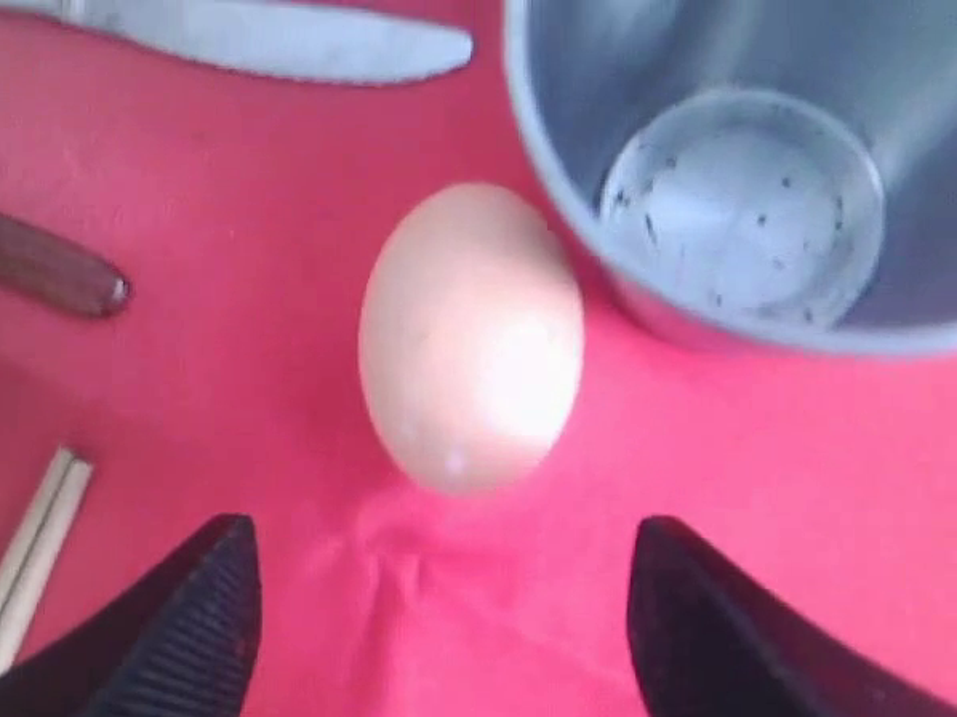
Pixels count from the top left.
You point straight at the toy egg at 471,335 after moving 1 cm right and 3 cm up.
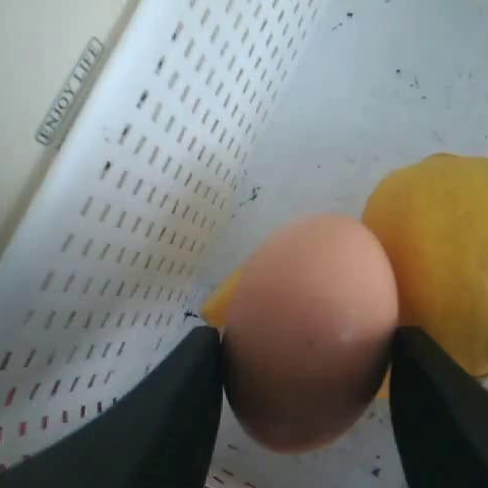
You point straight at the egg at 311,296 after moving 0 cm right and 2 cm up.
